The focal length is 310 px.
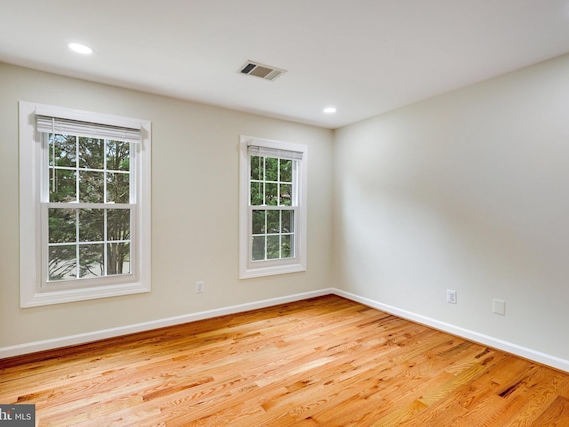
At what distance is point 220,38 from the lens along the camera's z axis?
7.12ft

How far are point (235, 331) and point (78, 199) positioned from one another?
76.3 inches

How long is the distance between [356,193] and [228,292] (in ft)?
6.80

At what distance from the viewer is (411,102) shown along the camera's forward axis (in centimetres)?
341

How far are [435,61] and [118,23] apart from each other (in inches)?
91.0

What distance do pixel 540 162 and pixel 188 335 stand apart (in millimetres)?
3433

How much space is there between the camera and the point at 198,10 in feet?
6.15

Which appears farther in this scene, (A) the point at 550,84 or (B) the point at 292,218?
(B) the point at 292,218

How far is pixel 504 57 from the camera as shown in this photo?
240cm

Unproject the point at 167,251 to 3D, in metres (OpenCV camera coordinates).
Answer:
(-1.22, 0.40, 3.26)

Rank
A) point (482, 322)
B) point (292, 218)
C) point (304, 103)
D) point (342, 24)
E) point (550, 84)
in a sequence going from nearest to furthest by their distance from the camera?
point (342, 24), point (550, 84), point (482, 322), point (304, 103), point (292, 218)

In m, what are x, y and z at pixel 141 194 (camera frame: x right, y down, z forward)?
(-1.41, -0.19, 3.10)

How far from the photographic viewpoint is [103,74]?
2.73 m

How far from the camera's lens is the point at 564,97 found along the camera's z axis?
2.36 metres

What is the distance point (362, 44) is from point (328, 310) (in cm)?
287

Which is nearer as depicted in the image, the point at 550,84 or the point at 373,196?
the point at 550,84

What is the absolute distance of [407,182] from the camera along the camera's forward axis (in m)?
3.51

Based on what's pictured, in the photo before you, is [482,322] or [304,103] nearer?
[482,322]

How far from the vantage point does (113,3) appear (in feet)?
5.95

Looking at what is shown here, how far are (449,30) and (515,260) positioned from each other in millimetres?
1914

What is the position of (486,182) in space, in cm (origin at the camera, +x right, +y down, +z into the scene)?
(183, -28, 281)

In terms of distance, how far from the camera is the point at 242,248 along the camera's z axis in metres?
3.73

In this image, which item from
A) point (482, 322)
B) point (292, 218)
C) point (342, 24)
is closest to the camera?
point (342, 24)
